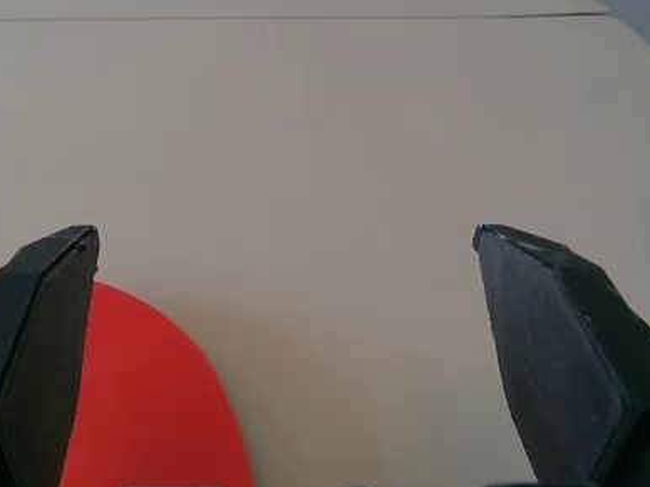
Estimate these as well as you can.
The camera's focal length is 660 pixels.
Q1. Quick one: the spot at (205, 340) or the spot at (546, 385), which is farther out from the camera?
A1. spot at (205, 340)

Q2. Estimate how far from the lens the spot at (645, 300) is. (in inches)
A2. 9.2

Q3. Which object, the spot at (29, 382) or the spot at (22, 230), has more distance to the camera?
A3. spot at (22, 230)

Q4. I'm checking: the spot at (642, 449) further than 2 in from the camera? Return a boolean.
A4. true

